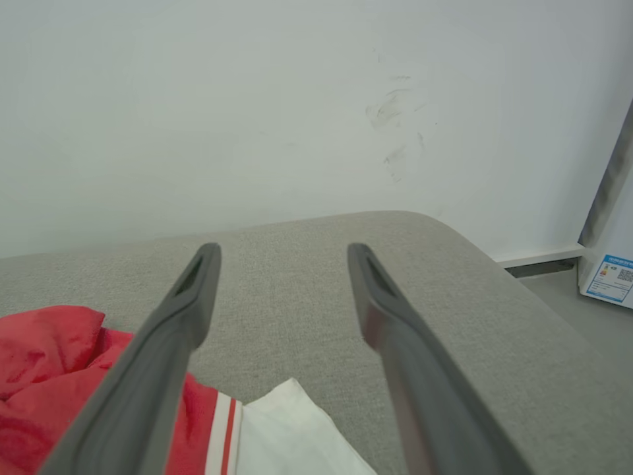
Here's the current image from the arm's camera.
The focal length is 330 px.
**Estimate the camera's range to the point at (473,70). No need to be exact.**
Around 61 centimeters.

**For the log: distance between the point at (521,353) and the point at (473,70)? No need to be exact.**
Approximately 53 centimeters.

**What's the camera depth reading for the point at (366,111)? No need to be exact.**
60 centimeters.

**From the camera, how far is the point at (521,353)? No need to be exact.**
Around 27 centimeters.

